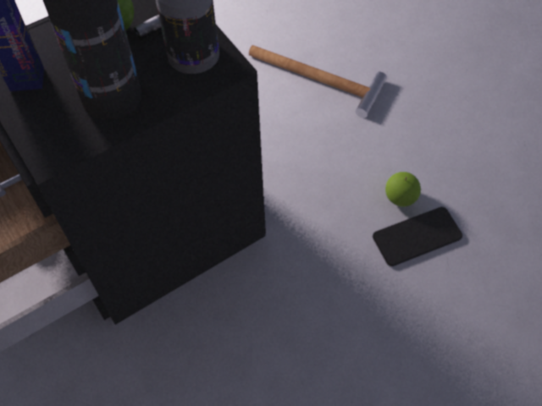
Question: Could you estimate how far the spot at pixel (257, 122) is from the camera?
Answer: About 1.01 m.

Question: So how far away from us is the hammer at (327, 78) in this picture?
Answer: About 1.47 m.

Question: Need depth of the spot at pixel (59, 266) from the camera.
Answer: About 1.17 m.

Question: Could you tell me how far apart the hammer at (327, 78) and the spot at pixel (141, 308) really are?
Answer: About 0.61 m.

